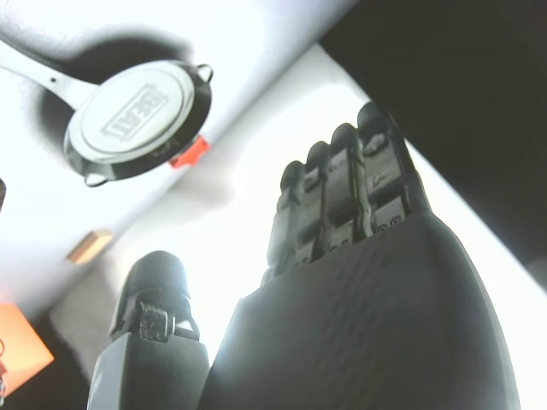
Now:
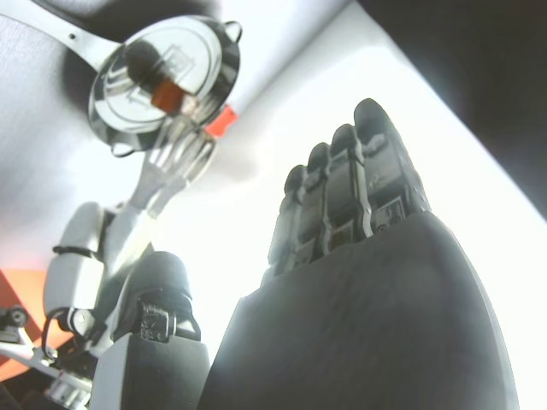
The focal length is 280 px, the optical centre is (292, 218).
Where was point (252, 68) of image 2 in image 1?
[223, 104]
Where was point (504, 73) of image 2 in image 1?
[450, 107]
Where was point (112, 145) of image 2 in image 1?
[85, 176]
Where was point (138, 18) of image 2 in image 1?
[115, 61]
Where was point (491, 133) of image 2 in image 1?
[442, 159]
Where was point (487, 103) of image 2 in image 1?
[437, 133]
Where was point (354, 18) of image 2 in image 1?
[316, 58]
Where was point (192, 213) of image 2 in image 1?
[165, 241]
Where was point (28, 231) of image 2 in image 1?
out of view
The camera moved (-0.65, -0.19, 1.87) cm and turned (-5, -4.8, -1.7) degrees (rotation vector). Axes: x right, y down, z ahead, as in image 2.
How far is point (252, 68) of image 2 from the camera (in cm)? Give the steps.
Same point in image 1: (223, 104)
Lens distortion: small
With the camera's turn undone = (223, 104) rotated by (5, 4.8, 1.7) degrees = (249, 75)
Shift in y = 75 - 68 = 7 px, too small to triangulate
Estimated depth ≈ 37.0 cm
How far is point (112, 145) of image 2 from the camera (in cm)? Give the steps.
Same point in image 1: (85, 176)
Lens distortion: small
With the camera's turn undone = (85, 176) rotated by (5, 4.8, 1.7) degrees = (118, 148)
Shift in x = 118 - 112 = 6 px, too small to triangulate
Estimated depth ≈ 25.7 cm
